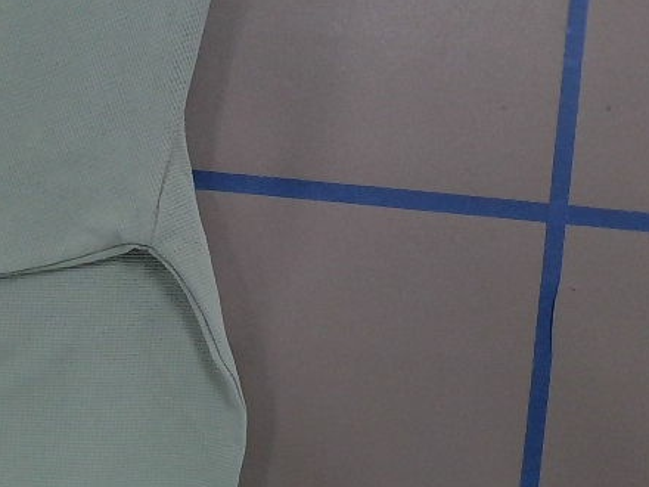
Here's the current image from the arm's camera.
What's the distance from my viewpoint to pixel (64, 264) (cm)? 33.4 cm.
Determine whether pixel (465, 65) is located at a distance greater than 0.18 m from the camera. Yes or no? Yes.
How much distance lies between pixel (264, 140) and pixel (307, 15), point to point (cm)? 6.8 cm.
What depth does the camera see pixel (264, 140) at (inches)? 13.7 in.
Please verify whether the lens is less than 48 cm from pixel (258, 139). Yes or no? Yes.
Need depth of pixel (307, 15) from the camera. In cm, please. 35.1 cm.
